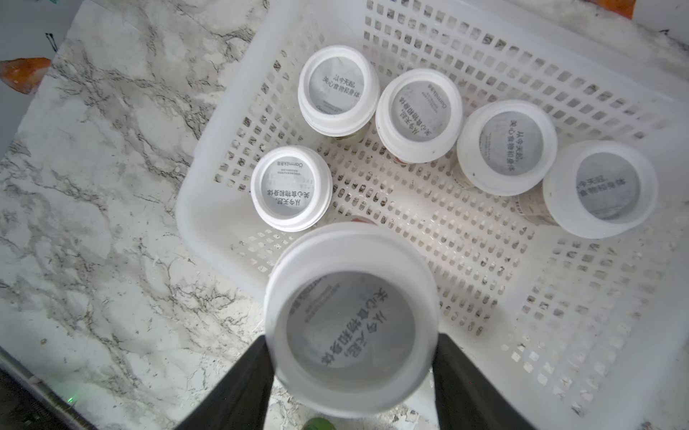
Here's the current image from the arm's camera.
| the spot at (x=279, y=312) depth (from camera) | 8.2 centimeters |
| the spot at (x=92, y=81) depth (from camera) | 33.1 centimeters |
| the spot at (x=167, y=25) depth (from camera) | 32.2 centimeters |
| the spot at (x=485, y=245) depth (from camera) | 26.5 centimeters |
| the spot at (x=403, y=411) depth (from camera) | 26.7 centimeters |
